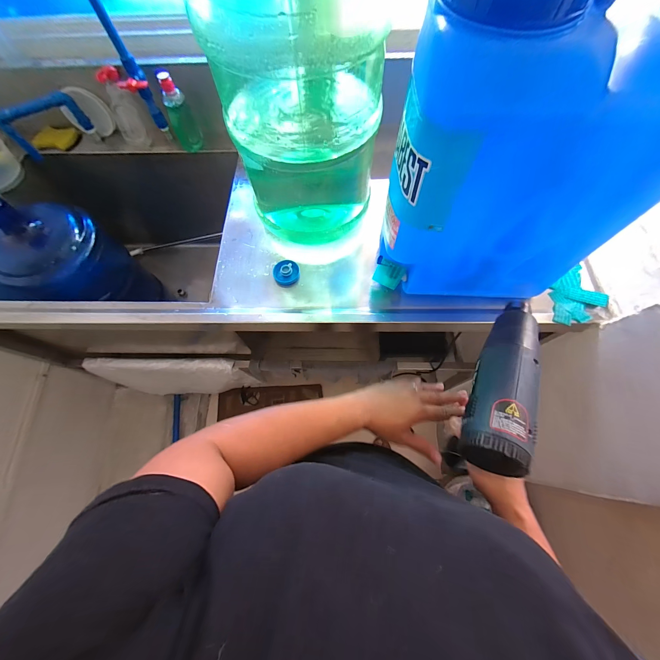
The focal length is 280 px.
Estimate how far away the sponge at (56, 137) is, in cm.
76.8
